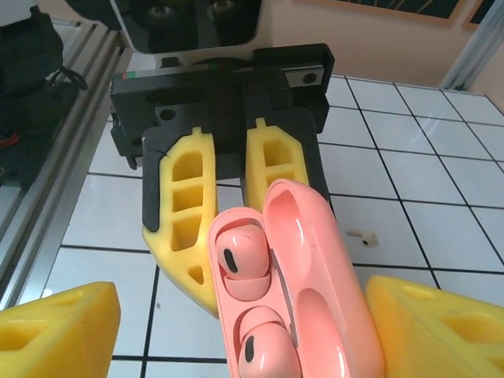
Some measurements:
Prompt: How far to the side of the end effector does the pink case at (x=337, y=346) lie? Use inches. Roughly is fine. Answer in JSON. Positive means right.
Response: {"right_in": 1}

